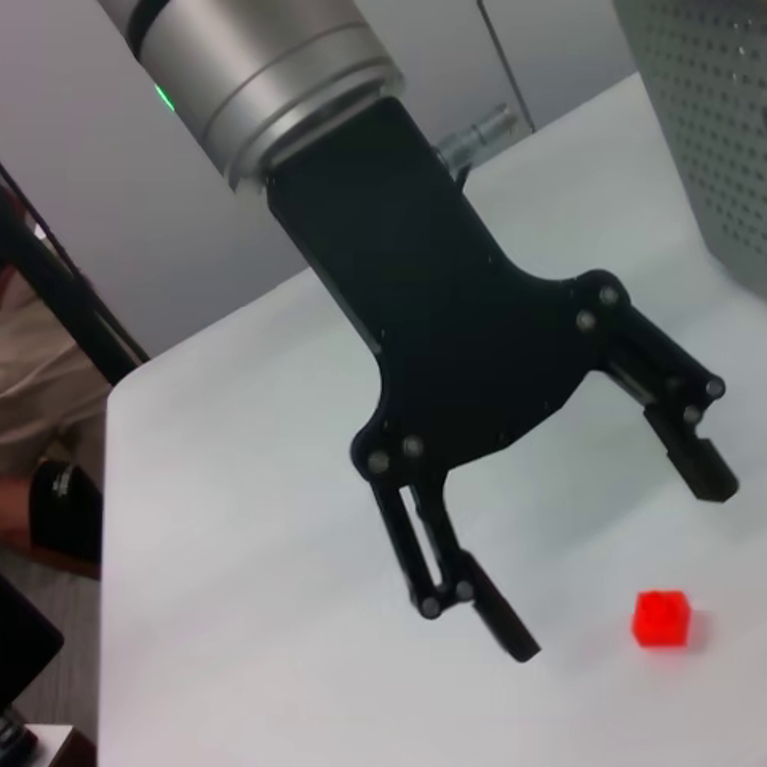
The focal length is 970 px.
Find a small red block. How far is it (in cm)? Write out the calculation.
Location: (662, 615)
Edges: (633, 619), (691, 619)
Span in pixels = 691 - 633 = 58 px
Real span: about 1.9 cm
Depth = focal length * real span / span in pixels = 970 * 1.9 / 58 = 31.8 cm
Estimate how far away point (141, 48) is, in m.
0.24
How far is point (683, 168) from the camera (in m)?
0.44
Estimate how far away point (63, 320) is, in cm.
104.8
